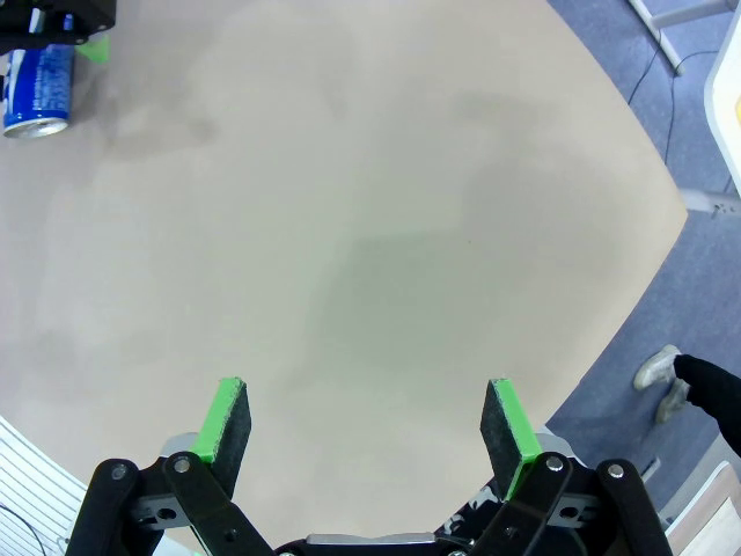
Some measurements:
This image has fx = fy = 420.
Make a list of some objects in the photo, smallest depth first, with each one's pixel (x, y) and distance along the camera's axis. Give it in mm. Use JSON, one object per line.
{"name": "white shoe", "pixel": [659, 367], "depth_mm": 1437}
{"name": "white shoe", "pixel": [675, 400], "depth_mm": 1525}

